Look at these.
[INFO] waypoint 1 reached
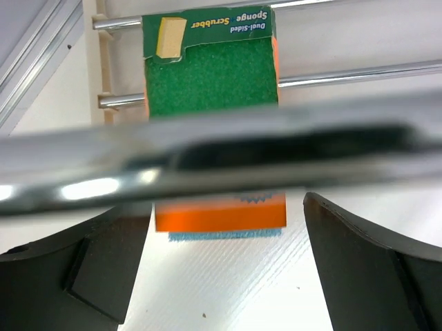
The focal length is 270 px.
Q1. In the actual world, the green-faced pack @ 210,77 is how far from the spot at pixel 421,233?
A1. 207mm

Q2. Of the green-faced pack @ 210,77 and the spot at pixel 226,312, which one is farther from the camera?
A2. the spot at pixel 226,312

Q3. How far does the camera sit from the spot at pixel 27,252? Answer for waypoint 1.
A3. 72mm

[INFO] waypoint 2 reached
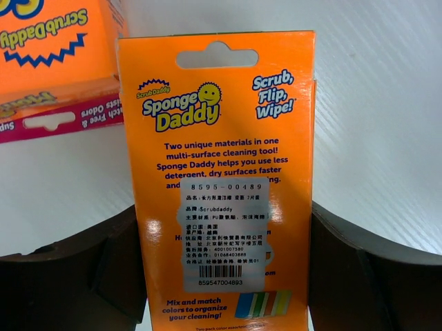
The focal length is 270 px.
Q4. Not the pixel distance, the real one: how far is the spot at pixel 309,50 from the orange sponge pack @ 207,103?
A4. 40mm

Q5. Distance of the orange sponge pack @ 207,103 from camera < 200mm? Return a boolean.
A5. true

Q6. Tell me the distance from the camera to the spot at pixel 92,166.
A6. 152mm

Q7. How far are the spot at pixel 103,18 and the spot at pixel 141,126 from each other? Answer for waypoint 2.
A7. 46mm

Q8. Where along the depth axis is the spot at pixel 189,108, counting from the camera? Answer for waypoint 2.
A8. 96mm

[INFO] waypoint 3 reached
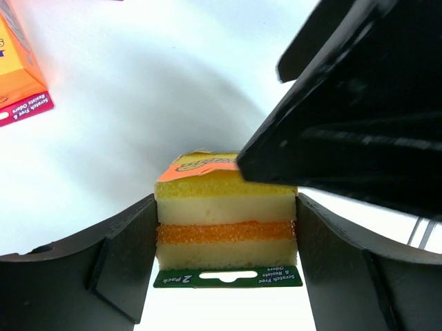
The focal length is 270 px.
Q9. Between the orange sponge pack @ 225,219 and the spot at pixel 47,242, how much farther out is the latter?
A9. 93mm

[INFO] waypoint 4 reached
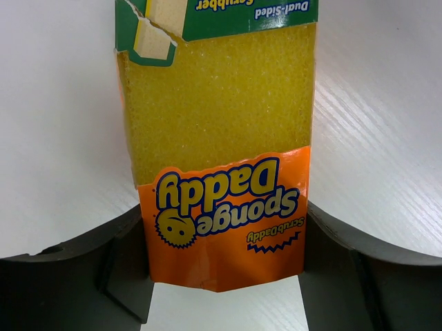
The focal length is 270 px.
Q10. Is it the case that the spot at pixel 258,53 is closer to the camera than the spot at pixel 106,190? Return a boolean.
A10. true

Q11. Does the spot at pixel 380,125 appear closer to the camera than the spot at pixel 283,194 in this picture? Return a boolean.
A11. false

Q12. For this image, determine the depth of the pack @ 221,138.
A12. 95mm

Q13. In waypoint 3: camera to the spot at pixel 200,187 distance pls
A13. 132mm

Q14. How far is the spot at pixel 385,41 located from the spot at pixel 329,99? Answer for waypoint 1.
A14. 60mm

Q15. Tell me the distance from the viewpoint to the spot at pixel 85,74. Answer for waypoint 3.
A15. 248mm

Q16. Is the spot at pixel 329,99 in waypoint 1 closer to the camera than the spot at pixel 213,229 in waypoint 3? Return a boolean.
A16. false

